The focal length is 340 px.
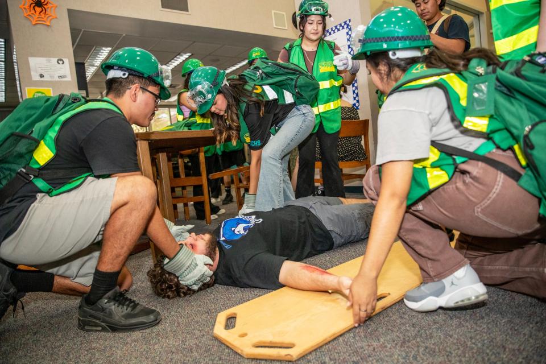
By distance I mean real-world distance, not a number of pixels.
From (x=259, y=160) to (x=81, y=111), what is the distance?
1167 mm

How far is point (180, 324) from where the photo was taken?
1319 millimetres

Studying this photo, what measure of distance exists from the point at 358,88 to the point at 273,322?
3542mm

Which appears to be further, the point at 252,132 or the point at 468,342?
the point at 252,132

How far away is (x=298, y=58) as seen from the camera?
105 inches

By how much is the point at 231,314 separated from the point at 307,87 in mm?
1543

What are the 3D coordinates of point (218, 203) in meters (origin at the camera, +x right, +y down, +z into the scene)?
(-0.81, 0.32, 5.07)

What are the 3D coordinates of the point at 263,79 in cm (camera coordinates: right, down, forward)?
(-6, -66, 218)

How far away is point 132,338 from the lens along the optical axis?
125 centimetres

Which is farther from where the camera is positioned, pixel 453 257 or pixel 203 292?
pixel 203 292

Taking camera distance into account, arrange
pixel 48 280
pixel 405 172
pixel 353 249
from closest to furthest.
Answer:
1. pixel 405 172
2. pixel 48 280
3. pixel 353 249

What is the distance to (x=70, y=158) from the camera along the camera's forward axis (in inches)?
51.2

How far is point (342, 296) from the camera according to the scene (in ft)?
4.28

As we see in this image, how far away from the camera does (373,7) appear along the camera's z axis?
4.41 metres

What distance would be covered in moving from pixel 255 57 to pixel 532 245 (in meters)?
4.02

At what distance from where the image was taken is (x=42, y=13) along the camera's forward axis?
3.92 m

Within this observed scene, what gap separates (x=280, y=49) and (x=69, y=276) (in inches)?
243

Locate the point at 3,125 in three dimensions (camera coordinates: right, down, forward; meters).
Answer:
(-0.96, -0.20, 1.21)

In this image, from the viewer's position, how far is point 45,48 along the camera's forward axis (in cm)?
390

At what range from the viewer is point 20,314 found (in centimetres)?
161

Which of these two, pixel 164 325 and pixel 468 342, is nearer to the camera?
pixel 468 342

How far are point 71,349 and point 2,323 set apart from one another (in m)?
0.57

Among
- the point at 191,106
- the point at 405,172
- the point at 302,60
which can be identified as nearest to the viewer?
the point at 405,172
